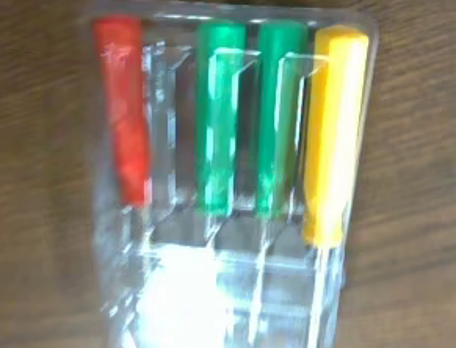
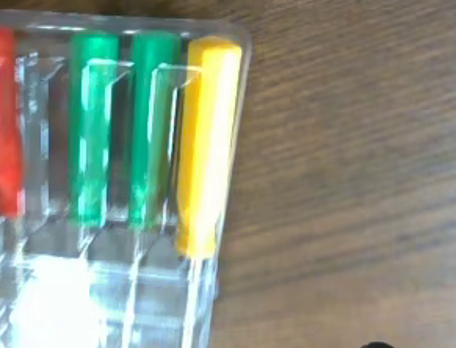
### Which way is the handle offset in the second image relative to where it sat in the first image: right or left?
left

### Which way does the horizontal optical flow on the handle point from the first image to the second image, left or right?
left

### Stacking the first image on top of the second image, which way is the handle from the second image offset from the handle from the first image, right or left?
left

